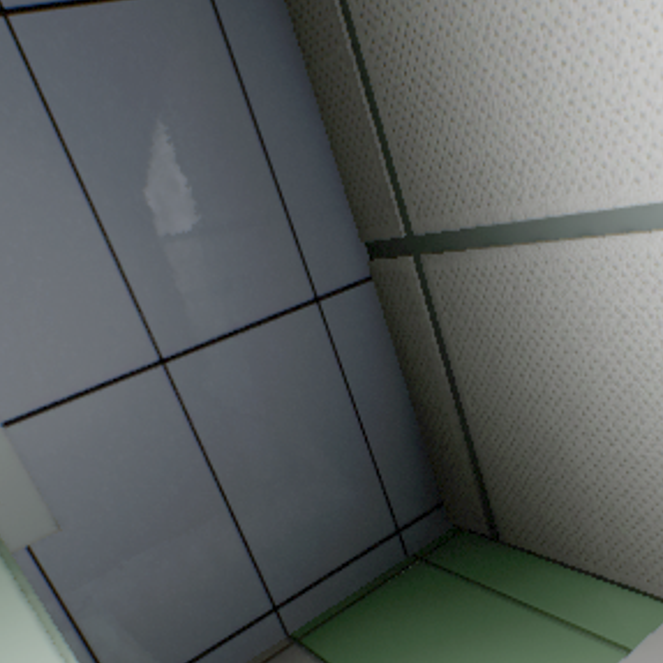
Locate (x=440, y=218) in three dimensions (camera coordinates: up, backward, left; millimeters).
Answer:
(278, -1997, -296)

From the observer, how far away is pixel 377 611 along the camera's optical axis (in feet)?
7.21

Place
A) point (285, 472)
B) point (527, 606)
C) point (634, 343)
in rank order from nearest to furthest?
point (634, 343) → point (527, 606) → point (285, 472)

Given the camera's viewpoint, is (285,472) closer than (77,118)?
No

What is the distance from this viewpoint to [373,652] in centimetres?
200

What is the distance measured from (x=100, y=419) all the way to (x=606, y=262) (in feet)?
4.27

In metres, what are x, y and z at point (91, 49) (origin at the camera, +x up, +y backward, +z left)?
(0.62, -2.02, 0.53)

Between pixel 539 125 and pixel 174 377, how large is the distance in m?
1.13

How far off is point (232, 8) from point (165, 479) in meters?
1.24

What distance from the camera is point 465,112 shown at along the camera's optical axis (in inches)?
70.4

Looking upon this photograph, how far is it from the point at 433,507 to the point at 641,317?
4.00 ft

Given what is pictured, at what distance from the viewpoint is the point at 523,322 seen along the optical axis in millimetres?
1850

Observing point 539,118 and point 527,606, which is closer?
point 539,118

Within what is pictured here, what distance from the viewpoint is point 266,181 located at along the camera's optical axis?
2226mm

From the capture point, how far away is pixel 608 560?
73.3 inches

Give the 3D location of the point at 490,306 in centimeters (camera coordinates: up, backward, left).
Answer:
(6, -194, -42)

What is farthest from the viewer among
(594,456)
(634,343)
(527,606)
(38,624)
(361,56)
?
(361,56)

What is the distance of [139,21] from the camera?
2076 millimetres

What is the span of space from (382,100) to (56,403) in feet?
3.64

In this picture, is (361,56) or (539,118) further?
(361,56)

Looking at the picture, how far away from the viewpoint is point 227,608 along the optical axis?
7.06ft

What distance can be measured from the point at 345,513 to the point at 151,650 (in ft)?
2.26

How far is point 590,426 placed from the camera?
176 centimetres
